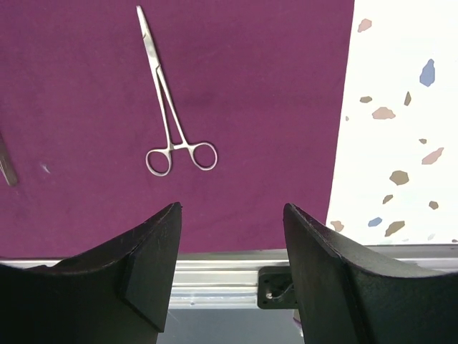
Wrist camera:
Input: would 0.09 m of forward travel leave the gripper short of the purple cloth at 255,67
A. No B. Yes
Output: B.
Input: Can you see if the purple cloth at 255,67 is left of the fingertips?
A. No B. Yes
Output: A.
